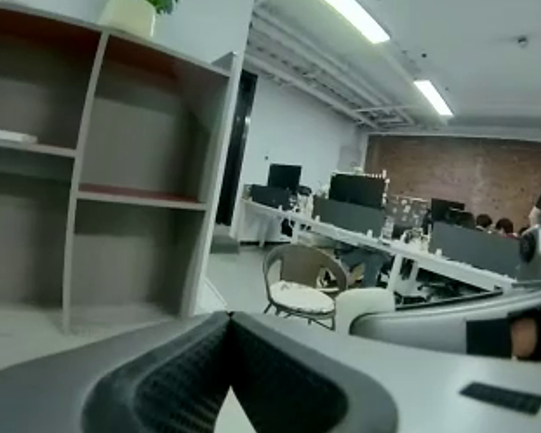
How far off is the spot at [414, 186] from whoever took this picture?
A) 5.32 meters B) 2.70 meters C) 0.70 meters D) 1.37 meters
A
Distance from camera to the spot at [423, 124]: does it exceed 10 meters?
A) No B) Yes
A
From the spot at [61, 19], how far is the spot at [423, 73]?
A) 1.11 meters B) 4.38 meters C) 2.21 meters
B
The spot at [414, 148] to the spot at [221, 266], how far?
A) 1.10 meters B) 2.28 meters C) 4.70 meters
C
Depth check: which is nearer the camera, the spot at [221, 266] or the spot at [244, 139]?
A) the spot at [221, 266] B) the spot at [244, 139]
A
The spot at [414, 148] or the spot at [61, 19]: which one is farther away from the camera?
A) the spot at [61, 19] B) the spot at [414, 148]
B
